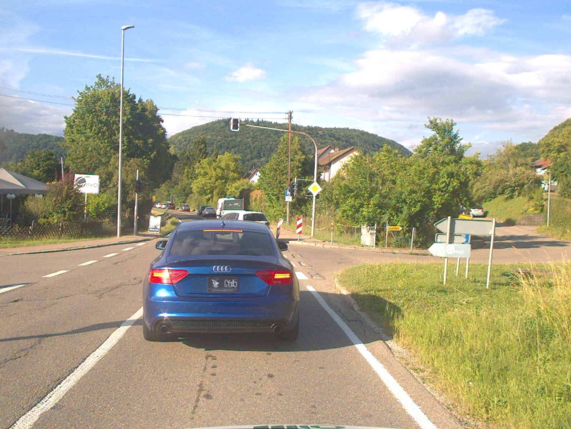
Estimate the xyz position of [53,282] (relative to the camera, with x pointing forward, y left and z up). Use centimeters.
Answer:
(1245, 507, -142)

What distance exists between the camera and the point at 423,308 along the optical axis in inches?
360

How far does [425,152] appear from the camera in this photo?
30965 millimetres

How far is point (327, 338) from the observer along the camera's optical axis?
6.44 meters

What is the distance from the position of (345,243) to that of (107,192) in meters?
25.9

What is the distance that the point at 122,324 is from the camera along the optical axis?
7.63 meters

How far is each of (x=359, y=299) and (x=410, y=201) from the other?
1937 cm

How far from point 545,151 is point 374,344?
67.9 meters

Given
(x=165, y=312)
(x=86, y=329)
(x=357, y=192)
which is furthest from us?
(x=357, y=192)

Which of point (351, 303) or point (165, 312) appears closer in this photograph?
point (165, 312)

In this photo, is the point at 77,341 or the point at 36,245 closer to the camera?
the point at 77,341

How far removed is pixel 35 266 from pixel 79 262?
1.57 meters

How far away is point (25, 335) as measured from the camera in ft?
22.7

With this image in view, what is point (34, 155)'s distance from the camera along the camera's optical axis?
49033 mm

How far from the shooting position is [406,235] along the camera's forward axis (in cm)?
2928

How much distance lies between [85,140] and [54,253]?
4993cm

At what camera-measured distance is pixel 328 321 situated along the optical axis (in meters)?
8.17

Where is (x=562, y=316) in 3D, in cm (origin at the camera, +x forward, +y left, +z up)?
(719, -340, -119)

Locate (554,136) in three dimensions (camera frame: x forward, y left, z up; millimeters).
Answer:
(68530, -31510, 8723)

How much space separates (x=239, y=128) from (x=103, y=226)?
1075 centimetres

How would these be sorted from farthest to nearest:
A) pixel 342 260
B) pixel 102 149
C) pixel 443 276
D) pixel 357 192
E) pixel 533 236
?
1. pixel 102 149
2. pixel 533 236
3. pixel 357 192
4. pixel 342 260
5. pixel 443 276

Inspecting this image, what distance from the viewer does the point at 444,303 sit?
958cm

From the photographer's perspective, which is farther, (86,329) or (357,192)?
(357,192)
